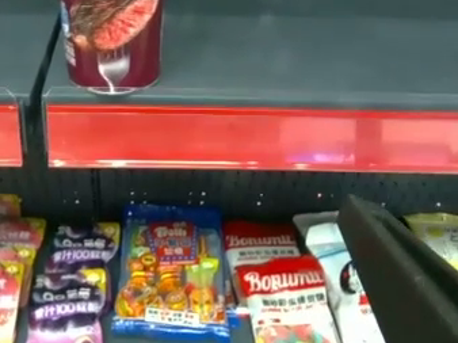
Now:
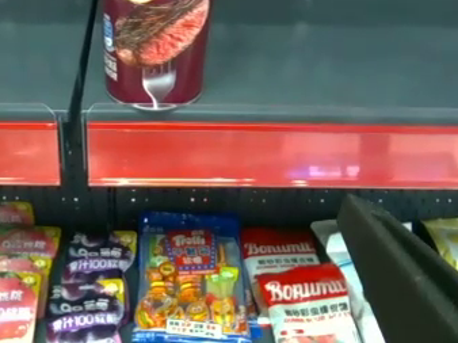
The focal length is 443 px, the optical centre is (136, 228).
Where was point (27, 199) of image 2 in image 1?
[13, 191]
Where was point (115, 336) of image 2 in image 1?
[95, 324]
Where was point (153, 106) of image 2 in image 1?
[110, 90]
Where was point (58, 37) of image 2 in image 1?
[29, 27]
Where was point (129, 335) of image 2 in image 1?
[109, 323]
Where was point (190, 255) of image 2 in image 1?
[171, 246]
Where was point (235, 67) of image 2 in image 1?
[195, 54]
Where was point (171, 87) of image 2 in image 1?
[126, 71]
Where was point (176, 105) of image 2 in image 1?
[134, 89]
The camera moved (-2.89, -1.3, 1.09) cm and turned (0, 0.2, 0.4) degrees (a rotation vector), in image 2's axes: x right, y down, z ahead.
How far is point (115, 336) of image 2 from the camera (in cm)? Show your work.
In image 1: (95, 324)
Lens distortion: small
With the camera's turn undone = (95, 324) rotated by (0, -0.2, -0.4) degrees = (94, 324)
Shift in x = 94 - 115 = -21 px
Pixels from centre = 94 - 136 = -42 px
Depth = (focal length * move right - pixels from centre * move ahead) / shift = (443 * (-2.89) - (-42) * 1.09) / (-21) = (-1280.27 - (-45.78)) / (-21) = -1234.49 / (-21) = 58.8 cm
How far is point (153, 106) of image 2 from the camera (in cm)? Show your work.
In image 1: (110, 90)
Lens distortion: small
With the camera's turn undone = (110, 90) rotated by (0, -0.2, -0.4) degrees = (107, 90)
Shift in x = 107 - 153 = -46 px
Pixels from centre = 107 - 136 = -29 px
Depth = (focal length * move right - pixels from centre * move ahead) / shift = (443 * (-2.89) - (-29) * 1.09) / (-46) = (-1280.27 - (-31.61)) / (-46) = -1248.66 / (-46) = 27.1 cm
